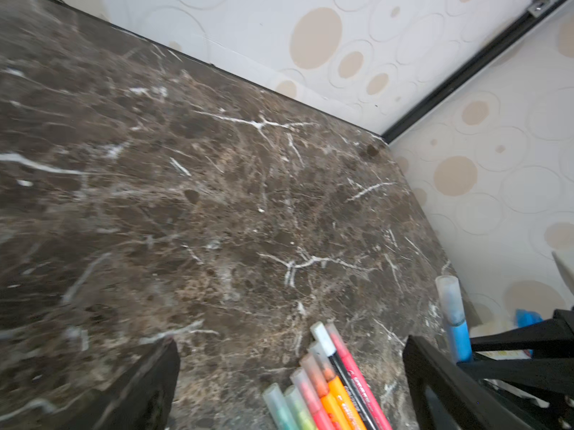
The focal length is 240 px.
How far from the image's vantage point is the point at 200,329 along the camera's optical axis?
208 mm

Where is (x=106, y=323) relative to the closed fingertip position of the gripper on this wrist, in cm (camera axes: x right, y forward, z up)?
(-13.0, 7.9, -2.2)

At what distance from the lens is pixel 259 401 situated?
21.0cm

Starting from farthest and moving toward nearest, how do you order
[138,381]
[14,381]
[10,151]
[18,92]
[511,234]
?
[511,234]
[18,92]
[10,151]
[14,381]
[138,381]

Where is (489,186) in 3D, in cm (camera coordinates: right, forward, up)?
(51.9, 60.9, 6.8)

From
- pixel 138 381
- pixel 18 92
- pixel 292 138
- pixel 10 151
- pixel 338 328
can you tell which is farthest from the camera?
pixel 292 138

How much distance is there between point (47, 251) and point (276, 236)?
20.5cm

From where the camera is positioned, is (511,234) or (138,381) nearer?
(138,381)

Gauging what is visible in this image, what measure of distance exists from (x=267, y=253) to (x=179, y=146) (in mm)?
154

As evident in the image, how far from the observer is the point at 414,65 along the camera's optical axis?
22.90 inches

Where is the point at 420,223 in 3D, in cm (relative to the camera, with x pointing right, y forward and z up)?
(34.1, 60.6, -2.1)

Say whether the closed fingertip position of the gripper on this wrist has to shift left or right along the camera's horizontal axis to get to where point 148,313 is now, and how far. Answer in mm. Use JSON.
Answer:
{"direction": "left", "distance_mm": 111}

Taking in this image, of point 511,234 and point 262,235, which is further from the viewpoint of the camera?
point 511,234

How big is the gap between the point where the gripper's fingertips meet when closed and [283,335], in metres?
0.169

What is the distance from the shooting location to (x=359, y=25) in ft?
1.492

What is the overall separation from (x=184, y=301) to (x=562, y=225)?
756mm

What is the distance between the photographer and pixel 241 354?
21.9cm

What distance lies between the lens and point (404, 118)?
2.431 ft

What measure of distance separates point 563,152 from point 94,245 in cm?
83.2

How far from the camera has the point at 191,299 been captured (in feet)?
0.704

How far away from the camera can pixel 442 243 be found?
68.9 cm

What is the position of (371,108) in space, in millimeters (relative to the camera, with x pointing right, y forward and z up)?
(235, 667, 277)

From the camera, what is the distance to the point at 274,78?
0.490 meters

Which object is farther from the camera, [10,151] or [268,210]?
[268,210]

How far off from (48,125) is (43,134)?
0.037 ft

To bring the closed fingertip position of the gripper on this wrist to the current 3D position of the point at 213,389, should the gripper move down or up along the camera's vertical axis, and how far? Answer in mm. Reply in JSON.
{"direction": "down", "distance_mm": 80}

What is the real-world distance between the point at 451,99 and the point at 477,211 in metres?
0.304
